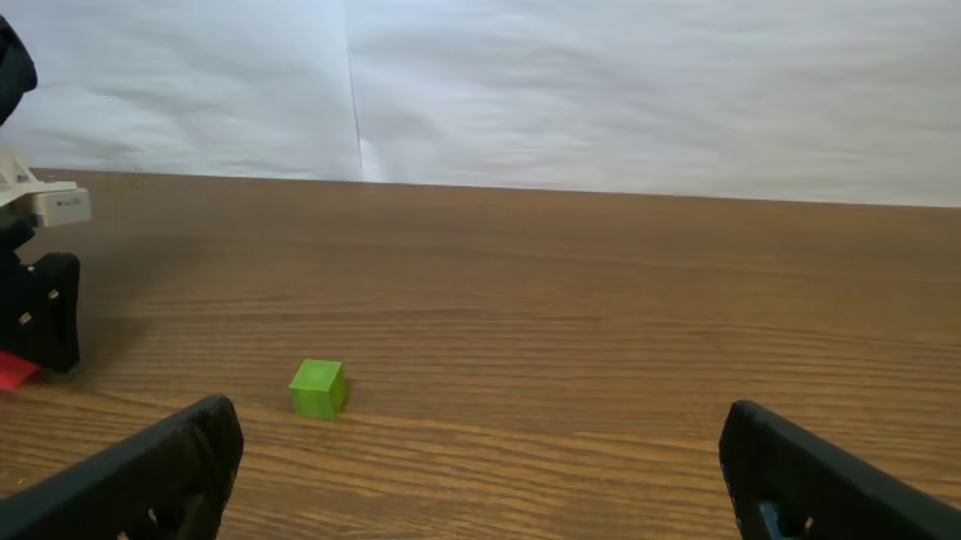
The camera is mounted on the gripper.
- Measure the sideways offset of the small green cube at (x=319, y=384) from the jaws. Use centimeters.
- left by 11.2 centimeters
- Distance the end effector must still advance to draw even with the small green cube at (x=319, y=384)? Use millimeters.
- 144 millimeters
